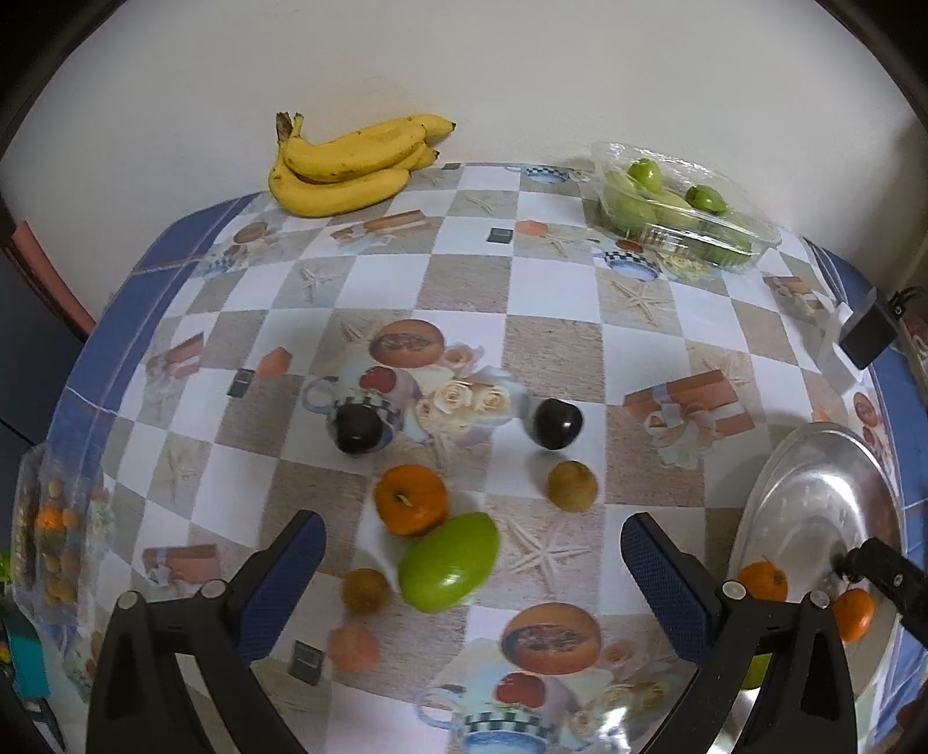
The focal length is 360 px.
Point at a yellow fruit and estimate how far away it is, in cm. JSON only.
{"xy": [355, 155], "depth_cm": 28.1}
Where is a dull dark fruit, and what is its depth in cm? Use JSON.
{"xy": [558, 422], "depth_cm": 18.3}
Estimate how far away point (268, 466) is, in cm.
20.2
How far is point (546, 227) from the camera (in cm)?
28.7
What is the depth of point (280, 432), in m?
0.212
